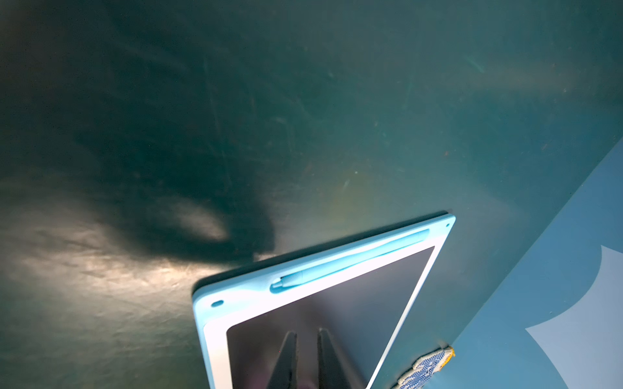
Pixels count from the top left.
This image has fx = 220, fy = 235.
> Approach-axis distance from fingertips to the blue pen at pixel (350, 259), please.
37 mm
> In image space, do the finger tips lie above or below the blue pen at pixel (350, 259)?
below
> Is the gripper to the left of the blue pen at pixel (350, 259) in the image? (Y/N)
Y
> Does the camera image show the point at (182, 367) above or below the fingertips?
below
